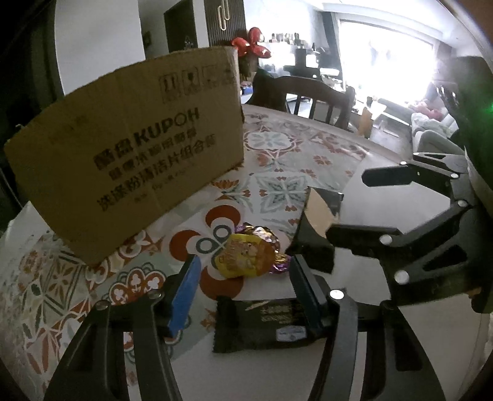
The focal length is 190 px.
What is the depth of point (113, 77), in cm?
8.4
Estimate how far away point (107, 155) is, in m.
0.113
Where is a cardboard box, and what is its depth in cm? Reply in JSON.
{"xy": [105, 160], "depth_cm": 11.4}
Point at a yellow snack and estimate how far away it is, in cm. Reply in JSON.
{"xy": [247, 255], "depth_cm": 13.0}
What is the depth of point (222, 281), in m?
0.137
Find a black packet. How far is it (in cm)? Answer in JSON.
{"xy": [276, 323], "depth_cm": 10.2}
